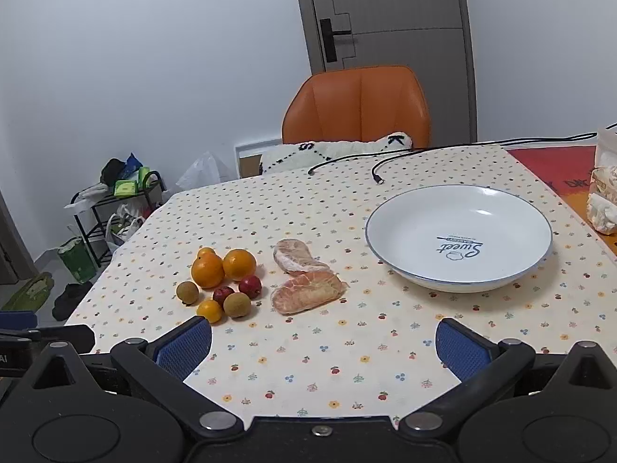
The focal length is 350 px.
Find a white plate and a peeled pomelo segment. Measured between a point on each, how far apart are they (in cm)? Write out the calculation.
White plate: at (454, 237), depth ≈ 39.2 cm
Peeled pomelo segment: at (307, 291), depth ≈ 34.3 cm
Offset across the image ≈ 17.6 cm
Depth offset = 39.2 − 34.3 = 4.9 cm
Straight-line distance = √(offset across the image² + depth offset²) = √(17.6² + 4.9²) = 18.3 cm
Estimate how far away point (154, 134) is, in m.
1.827
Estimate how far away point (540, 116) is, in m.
1.122
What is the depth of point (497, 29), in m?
1.251
